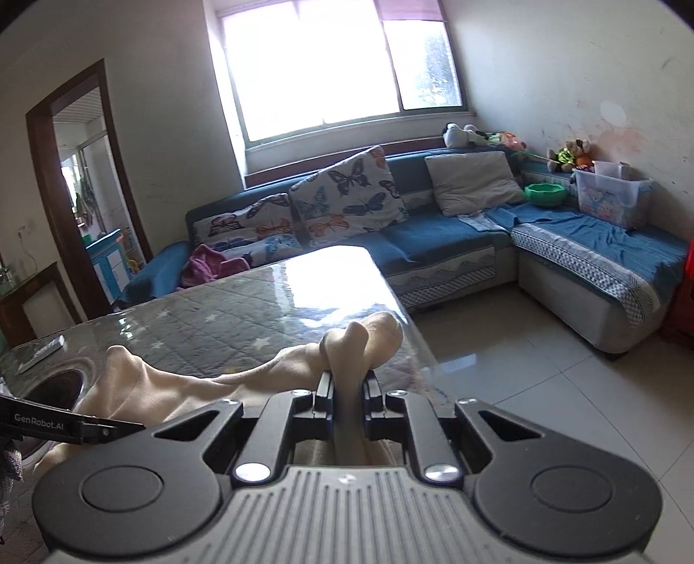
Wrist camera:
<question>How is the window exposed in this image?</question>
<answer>Very bright and overexposed</answer>
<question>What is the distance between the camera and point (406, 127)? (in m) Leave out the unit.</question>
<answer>2.48</answer>
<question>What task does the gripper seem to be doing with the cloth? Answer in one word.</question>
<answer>Folding</answer>
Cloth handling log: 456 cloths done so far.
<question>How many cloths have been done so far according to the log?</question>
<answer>456 cloths</answer>
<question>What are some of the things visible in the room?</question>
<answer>There is a sofa with cushions, a table, a beige cloth, a window, some soft toys, a green bowl and a clear plastic bin.</answer>
